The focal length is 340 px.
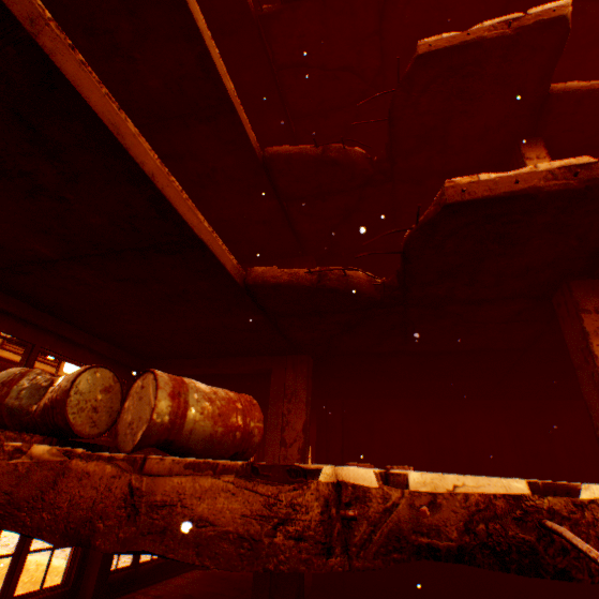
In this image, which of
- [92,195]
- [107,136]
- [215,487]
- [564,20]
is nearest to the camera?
[215,487]

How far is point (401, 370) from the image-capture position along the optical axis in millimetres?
9285

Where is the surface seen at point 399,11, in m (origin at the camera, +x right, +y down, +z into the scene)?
(2.08, -6.06, 7.31)

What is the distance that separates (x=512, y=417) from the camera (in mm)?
11136

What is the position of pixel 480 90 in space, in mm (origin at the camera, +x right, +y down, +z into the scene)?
(2971, -3440, 5772)

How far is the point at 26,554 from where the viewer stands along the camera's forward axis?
6493mm

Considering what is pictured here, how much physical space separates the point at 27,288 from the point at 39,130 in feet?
13.7

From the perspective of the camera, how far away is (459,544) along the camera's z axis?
4.82 ft

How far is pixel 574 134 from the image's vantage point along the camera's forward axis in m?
6.31

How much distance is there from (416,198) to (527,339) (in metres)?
3.76

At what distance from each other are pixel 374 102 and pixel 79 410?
31.5 feet

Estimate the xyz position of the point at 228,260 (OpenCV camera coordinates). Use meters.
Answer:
(-1.12, -0.61, 5.37)

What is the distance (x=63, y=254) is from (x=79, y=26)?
343cm

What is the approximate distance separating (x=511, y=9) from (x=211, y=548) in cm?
1018

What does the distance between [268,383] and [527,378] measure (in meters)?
7.42

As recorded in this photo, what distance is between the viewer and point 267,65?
327 inches

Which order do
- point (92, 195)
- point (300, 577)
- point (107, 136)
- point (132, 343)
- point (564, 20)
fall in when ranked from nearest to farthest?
1. point (107, 136)
2. point (92, 195)
3. point (564, 20)
4. point (300, 577)
5. point (132, 343)

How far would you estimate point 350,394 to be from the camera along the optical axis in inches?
479

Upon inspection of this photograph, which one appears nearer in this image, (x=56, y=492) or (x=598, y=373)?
(x=56, y=492)

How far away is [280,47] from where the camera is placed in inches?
313

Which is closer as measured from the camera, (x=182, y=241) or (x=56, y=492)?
(x=56, y=492)

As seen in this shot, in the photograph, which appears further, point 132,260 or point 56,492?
point 132,260

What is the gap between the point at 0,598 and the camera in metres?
6.09
